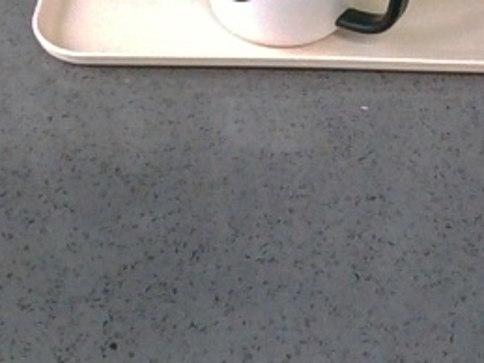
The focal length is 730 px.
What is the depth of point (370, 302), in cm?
33.4
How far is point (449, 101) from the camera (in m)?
0.418
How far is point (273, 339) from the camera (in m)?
0.321
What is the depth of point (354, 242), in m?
0.356
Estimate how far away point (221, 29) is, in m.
0.458
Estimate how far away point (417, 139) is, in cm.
40.1
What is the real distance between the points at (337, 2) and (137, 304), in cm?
21.3
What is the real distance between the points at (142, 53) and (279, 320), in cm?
20.6
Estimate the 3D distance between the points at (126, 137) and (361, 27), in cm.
15.3
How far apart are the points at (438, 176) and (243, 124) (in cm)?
10.8
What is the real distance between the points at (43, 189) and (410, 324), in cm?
19.2
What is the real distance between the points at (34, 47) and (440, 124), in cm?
24.1
